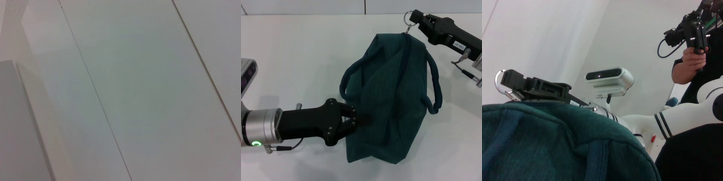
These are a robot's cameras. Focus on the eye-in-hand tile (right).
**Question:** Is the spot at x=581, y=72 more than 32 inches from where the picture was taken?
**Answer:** yes

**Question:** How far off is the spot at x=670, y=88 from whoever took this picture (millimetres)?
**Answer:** 1515

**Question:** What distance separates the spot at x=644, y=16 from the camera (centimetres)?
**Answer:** 144.7

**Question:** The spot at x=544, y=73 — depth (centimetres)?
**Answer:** 99.9

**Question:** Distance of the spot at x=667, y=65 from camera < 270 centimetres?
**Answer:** yes

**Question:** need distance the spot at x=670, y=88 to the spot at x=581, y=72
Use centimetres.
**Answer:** 59.2

